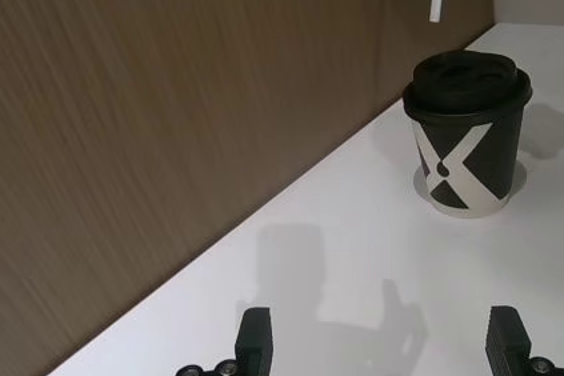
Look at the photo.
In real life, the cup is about 12.3cm long.
